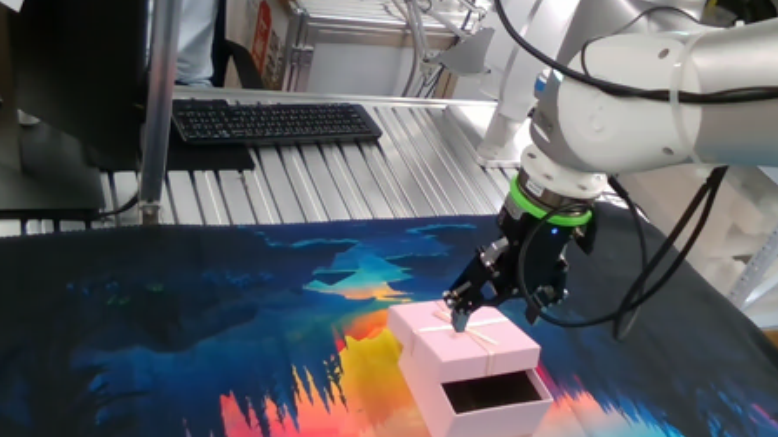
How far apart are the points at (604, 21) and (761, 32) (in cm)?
20.4
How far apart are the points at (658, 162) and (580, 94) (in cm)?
7.3
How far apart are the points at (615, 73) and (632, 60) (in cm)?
1.5
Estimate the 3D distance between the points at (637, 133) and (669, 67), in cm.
4.8
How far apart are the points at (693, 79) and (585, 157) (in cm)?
10.4
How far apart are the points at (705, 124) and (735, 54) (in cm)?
4.5
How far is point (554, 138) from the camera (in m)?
0.738
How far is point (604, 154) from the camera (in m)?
0.556
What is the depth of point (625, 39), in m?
0.545
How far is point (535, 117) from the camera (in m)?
0.762
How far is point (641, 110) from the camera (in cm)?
52.5
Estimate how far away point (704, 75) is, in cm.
49.0
